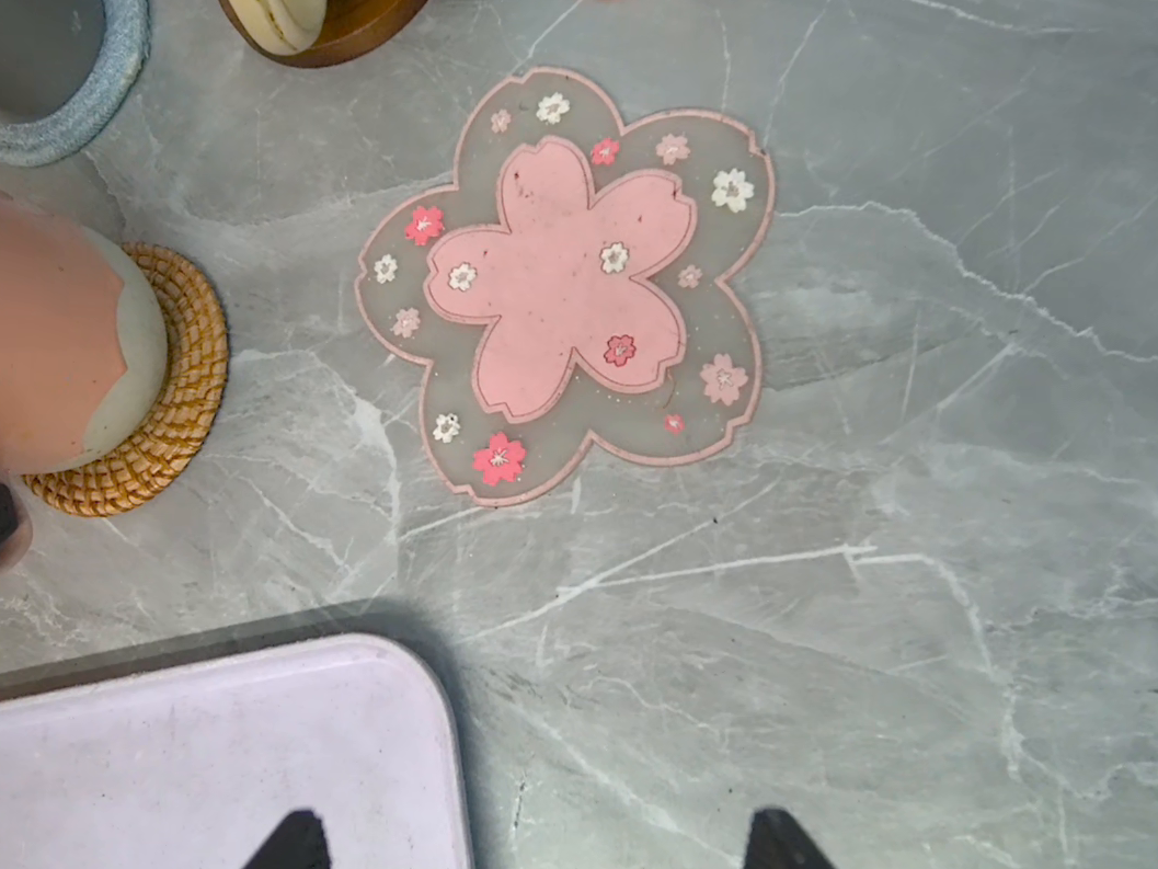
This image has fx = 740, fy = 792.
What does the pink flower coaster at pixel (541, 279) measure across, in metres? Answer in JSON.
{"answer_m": 0.144}
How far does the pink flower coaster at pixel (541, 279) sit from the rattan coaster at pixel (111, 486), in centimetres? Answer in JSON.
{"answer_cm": 18.5}
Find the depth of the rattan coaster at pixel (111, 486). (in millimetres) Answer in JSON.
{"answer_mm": 290}
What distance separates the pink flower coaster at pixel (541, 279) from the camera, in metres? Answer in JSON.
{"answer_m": 0.267}
